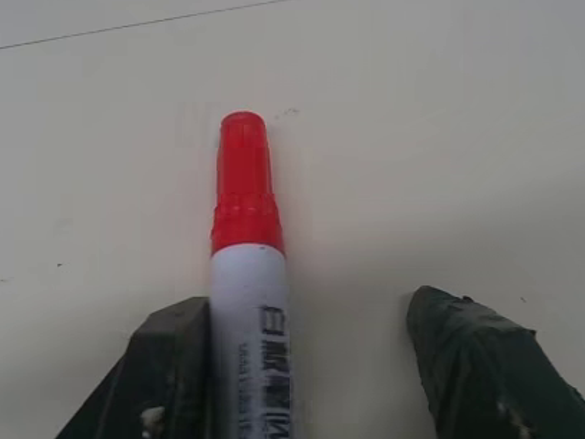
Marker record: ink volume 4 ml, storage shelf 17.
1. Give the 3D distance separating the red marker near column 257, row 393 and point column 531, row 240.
6.5 cm.
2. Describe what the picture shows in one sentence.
A white marker with a red cap lies on a pale surface between two dark gripper fingers.
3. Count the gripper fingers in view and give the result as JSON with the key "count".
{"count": 2}
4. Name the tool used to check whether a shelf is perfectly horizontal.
A spirit level
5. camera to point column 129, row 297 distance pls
10.8 cm.
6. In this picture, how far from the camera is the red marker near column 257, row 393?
8.8 cm.
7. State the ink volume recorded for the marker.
4 ml
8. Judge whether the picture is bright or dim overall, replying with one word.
Dim
